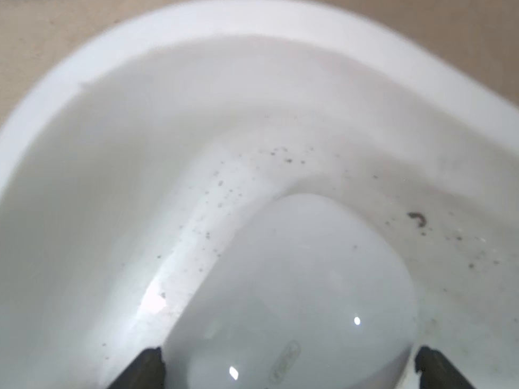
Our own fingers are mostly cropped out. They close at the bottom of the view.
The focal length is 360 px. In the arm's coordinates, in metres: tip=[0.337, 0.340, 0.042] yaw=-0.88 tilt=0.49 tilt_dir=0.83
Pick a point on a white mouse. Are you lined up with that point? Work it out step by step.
White mouse: at (289, 344)
Where the gripper would land: (294, 374)
Offset right in the image ≈ -0.001 m
Offset up in the image ≈ 0.008 m
Image right, in the arm's axes = (cos(yaw), sin(yaw)) = (cos(-0.88), sin(-0.88)) = (0.637, -0.771)
Image up, in the arm's axes = (-sin(yaw), cos(yaw)) = (0.771, 0.637)
Move = offset right × image right + offset up × image up = -0.001 × (0.637, -0.771) + 0.008 × (0.771, 0.637) = (0.006, 0.006) m
Goal = tip + move = (0.337, 0.340) + (0.006, 0.006) = (0.343, 0.346) m
Length of the move = √(0.006² + 0.006²) = 0.008 m
Lined up (within 0.02 m)? 0.008 < 0.02, so yes
